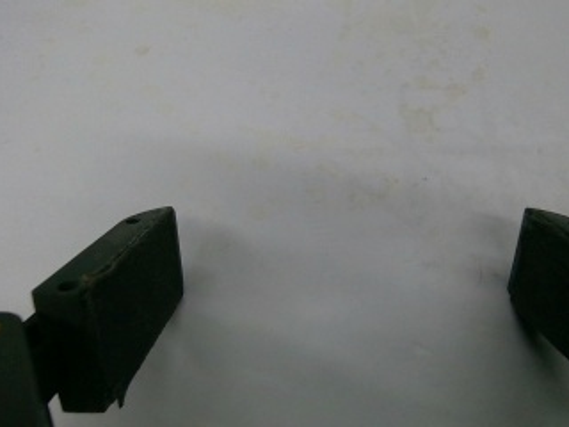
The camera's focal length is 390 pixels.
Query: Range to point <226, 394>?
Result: Measured from the camera, point <226, 394> is 0.101 meters away.
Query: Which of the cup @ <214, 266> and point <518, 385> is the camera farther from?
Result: I'd need a view that shows the cup, and this one doesn't.
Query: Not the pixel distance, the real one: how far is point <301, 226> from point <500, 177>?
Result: From point <301, 226> to point <500, 177> it is 0.068 meters.
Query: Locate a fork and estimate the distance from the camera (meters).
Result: I don't see the fork anywhere in the frame.
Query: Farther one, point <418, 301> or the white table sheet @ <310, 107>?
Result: For point <418, 301> versus the white table sheet @ <310, 107>, the deeper object is the white table sheet @ <310, 107>.
